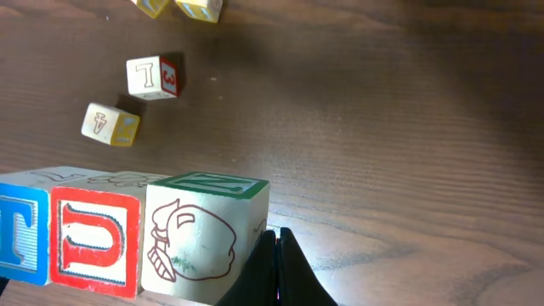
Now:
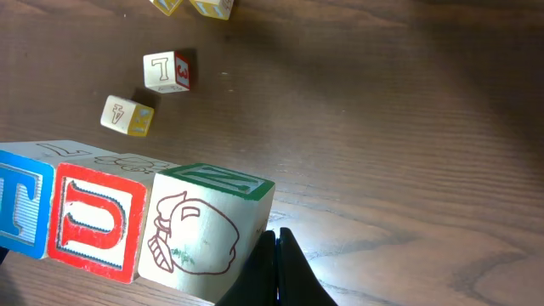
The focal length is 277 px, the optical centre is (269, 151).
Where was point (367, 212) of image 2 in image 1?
[365, 224]
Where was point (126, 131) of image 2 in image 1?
[109, 141]
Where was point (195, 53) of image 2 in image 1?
[182, 57]
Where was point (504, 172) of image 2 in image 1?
[506, 182]
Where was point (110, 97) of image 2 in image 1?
[91, 105]
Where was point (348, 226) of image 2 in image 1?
[346, 239]
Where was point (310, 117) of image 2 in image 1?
[305, 125]
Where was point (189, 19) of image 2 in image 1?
[176, 22]
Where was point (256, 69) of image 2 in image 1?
[247, 74]
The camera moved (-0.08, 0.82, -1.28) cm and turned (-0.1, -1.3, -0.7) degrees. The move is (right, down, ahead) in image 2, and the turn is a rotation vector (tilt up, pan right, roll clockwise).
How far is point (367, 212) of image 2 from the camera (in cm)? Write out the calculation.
Same point in image 1: (365, 224)
Lens distortion: small
Corrected for the turn = (365, 224) rotated by (0.1, 1.3, 0.7) degrees = (371, 225)
Parallax in y = 225 - 212 = 13 px
Pixels from centre = 225 - 151 = 74 px
Depth = (focal length × move down - pixels from centre × move ahead) / parallax = (277 × 0.82 - 74 × (-1.28)) / 13 = (227.14 - (-94.72)) / 13 = 321.86 / 13 = 24.8 cm
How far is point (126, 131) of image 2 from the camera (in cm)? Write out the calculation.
Same point in image 1: (109, 141)
Lens distortion: small
Corrected for the turn = (109, 141) rotated by (0.1, 1.3, 0.7) degrees = (117, 139)
Parallax in x = 117 - 126 = -9 px, too small to triangulate
Depth ≈ 24.8 cm
